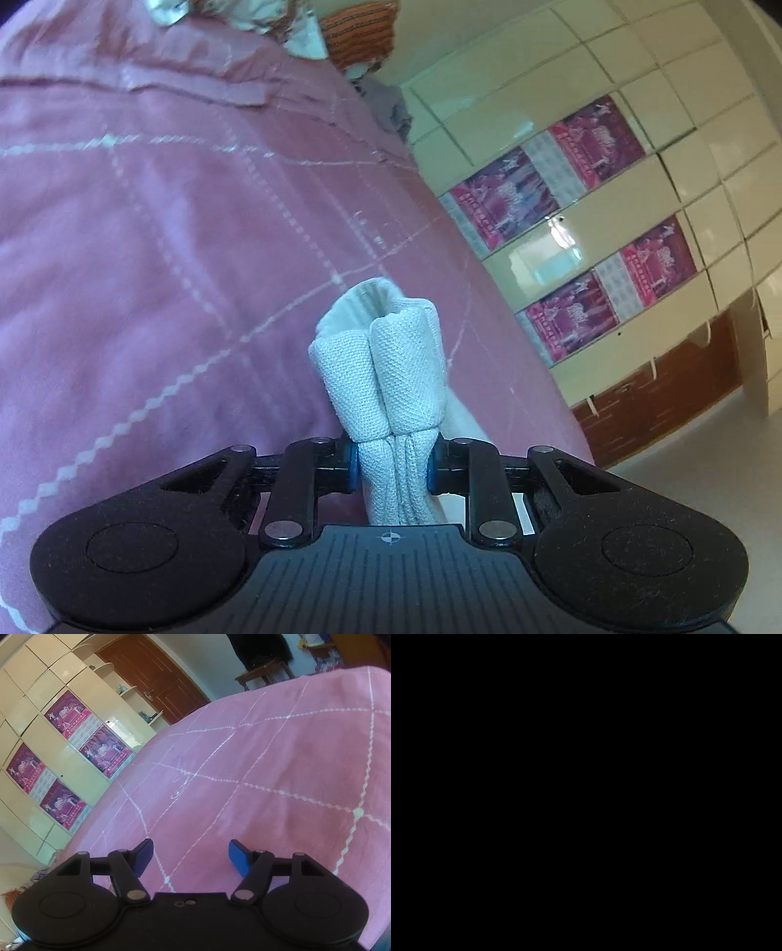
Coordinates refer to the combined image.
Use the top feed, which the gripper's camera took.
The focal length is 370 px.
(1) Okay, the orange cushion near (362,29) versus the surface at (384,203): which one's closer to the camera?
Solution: surface at (384,203)
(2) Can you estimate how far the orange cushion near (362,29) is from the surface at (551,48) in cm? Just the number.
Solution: 129.6
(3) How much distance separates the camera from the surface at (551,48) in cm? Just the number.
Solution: 130.1
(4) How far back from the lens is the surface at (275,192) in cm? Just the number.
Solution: 21.1
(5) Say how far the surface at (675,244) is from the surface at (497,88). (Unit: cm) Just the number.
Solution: 130.4
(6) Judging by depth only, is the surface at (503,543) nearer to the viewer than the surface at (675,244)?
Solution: yes
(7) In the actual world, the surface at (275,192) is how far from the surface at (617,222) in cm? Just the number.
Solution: 196.8
